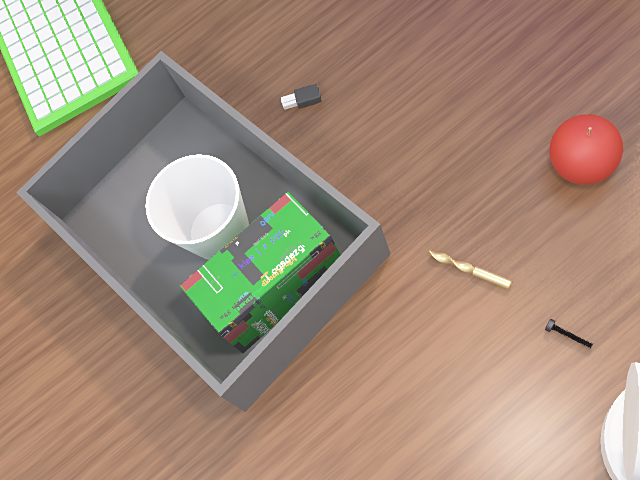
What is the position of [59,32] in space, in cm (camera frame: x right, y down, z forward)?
(-29.8, -23.7, 95.2)

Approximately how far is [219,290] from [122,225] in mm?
184

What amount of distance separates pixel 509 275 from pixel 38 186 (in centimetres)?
46.1

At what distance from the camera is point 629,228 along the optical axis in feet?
2.474

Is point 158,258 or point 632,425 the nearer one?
point 632,425

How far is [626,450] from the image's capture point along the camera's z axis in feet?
1.988

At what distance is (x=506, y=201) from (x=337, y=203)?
165mm

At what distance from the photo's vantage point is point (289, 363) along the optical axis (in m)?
0.769

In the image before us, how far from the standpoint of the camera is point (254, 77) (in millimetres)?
895

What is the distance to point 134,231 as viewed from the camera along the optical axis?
0.852m

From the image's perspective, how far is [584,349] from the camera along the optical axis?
723 mm

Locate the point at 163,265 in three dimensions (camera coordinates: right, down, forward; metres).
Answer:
(-0.156, 0.025, 0.831)

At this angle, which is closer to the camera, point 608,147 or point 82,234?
point 608,147

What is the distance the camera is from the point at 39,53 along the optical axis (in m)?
0.944

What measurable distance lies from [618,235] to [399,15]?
0.328m

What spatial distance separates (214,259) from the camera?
2.425 feet

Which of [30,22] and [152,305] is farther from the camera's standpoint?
[30,22]
